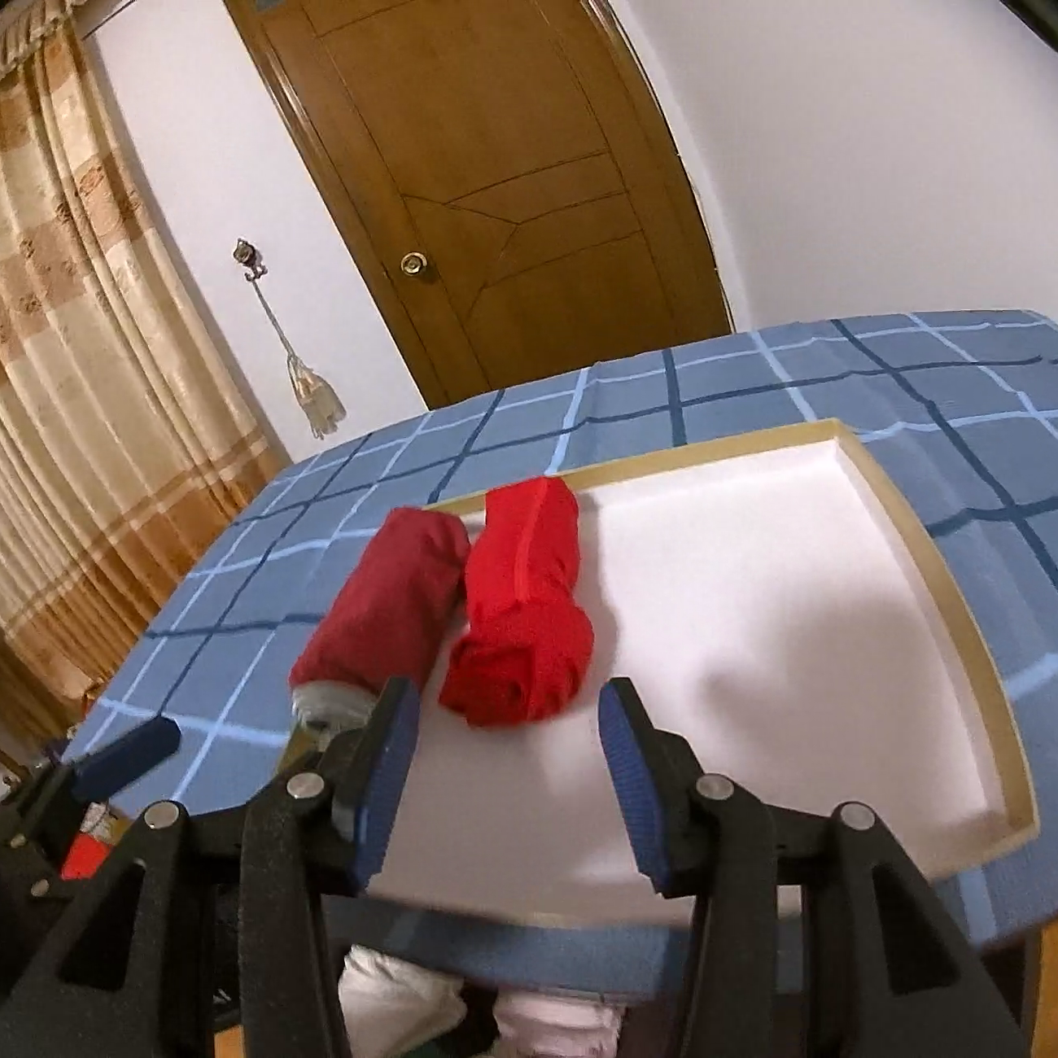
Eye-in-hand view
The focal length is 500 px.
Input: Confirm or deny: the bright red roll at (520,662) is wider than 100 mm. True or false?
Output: false
